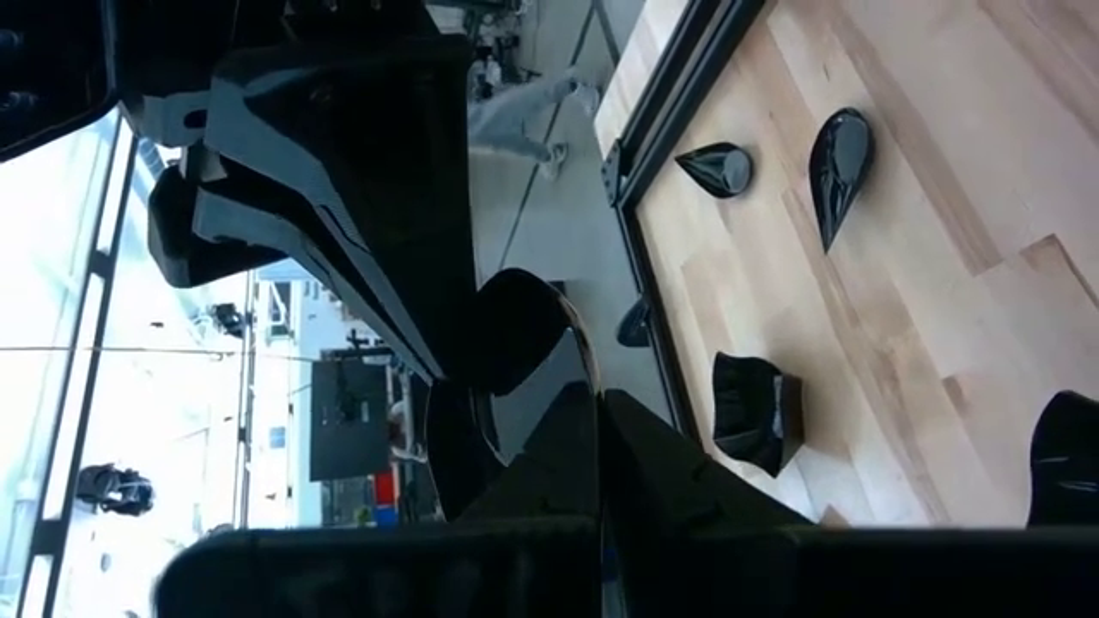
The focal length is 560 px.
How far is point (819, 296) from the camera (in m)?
0.410
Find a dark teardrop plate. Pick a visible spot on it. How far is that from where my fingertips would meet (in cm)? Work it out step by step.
Where the fingertips would meet: pixel (605, 411), depth ≈ 11.0 cm
Dark teardrop plate: pixel (842, 160), depth ≈ 37.1 cm
Forward = object depth - fingertip depth = 37.1 - 11.0 = 26.1 cm
Right of the fingertips ≈ 18.3 cm
Down from the fingertips ≈ -12.2 cm
Distance = sqrt(forward^2 + right^2 + down^2) = sqrt(26.1^2 + 18.3^2 + (-12.2)^2) = 34.1 cm
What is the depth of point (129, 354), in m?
3.866
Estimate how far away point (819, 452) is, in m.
0.417
